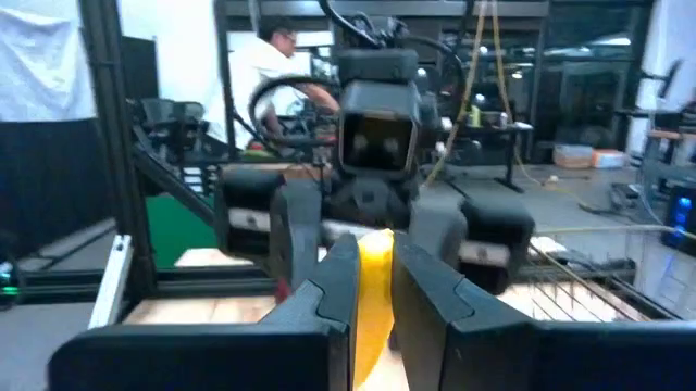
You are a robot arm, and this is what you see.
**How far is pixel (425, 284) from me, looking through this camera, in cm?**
7.6 centimeters

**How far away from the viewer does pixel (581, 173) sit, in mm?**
4350 millimeters

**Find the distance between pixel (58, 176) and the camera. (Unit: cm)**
275.0 centimeters

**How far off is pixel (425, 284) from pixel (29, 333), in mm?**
600 millimeters

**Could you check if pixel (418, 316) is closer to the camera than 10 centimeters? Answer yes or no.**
yes

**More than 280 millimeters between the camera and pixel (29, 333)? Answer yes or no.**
yes

